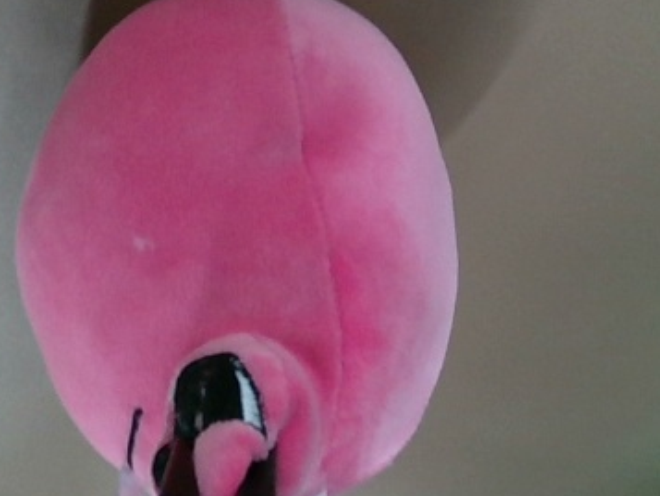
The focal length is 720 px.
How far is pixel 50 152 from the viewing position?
0.596 ft

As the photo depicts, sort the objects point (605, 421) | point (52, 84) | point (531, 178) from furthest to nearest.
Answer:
point (605, 421), point (531, 178), point (52, 84)

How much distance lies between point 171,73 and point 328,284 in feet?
0.218

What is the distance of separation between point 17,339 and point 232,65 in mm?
241

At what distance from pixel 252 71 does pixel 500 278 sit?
0.819 ft

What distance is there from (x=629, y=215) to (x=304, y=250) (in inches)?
10.43

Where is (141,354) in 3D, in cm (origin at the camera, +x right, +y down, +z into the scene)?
(-4.3, 2.4, 16.2)

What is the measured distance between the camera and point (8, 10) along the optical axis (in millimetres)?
232

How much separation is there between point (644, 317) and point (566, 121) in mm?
181

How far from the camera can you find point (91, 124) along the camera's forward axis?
0.572 feet

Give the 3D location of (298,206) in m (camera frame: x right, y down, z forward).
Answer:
(-0.007, -0.010, 0.165)

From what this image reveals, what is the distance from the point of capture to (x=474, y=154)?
0.324 meters

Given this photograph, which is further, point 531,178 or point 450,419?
point 450,419

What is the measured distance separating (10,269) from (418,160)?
0.698 feet

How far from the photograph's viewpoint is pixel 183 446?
13.5 centimetres

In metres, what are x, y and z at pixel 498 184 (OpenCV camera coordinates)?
(0.078, -0.030, 0.340)

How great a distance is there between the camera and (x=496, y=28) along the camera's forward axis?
278mm

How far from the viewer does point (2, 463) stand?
0.435m

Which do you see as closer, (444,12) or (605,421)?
(444,12)

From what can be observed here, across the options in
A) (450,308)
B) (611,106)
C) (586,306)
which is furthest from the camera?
(586,306)

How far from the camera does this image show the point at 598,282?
0.411 metres

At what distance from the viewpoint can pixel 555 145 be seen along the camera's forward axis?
32.9 centimetres

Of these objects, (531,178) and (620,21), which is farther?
(531,178)
